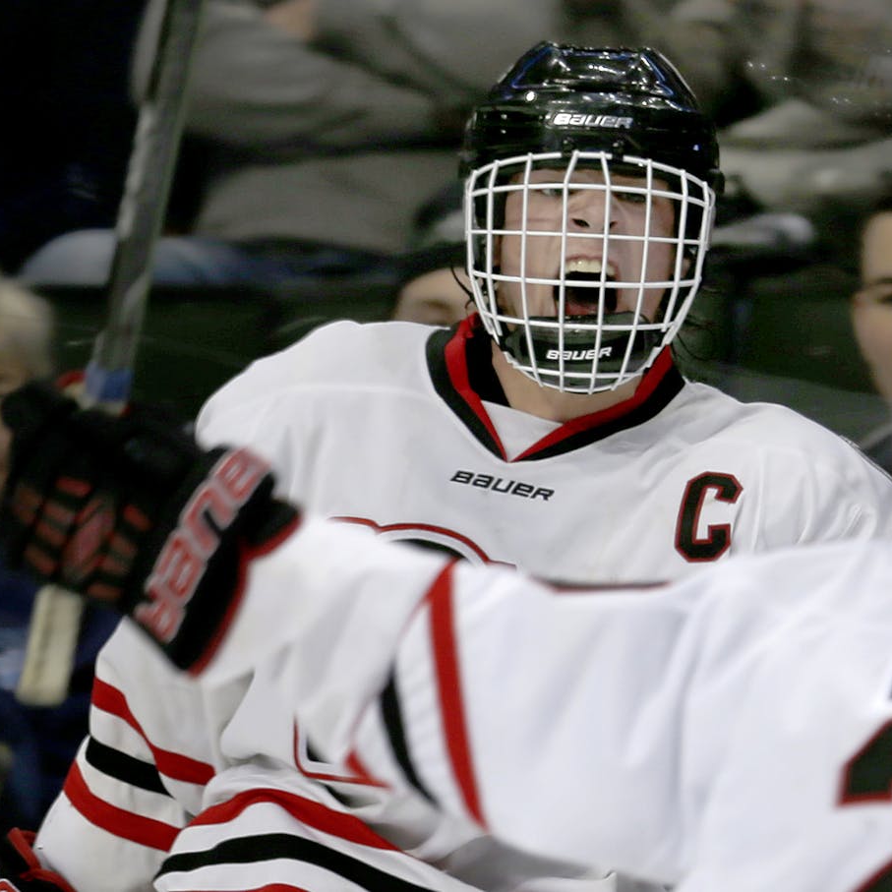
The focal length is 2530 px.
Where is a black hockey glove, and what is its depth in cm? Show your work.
Pixel: (137, 514)
Endpoints: (2, 416), (243, 575)
Apparent span = sqrt((243 - 2)^2 + (575 - 416)^2) = 289 px
Actual span: about 22.0 cm
Distance = focal length * actual span / apparent span = 2530 * 22.0 / 289 = 192.6 cm
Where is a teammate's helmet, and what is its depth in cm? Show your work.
Pixel: (607, 172)
Endpoints: (576, 390), (599, 49)
Apparent span = sqrt((599 - 576)^2 + (390 - 49)^2) = 342 px
Actual span: about 34.8 cm
Distance = focal length * actual span / apparent span = 2530 * 34.8 / 342 = 257.4 cm
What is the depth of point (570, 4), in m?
3.47
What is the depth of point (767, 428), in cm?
257.4
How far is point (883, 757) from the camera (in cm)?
182.2
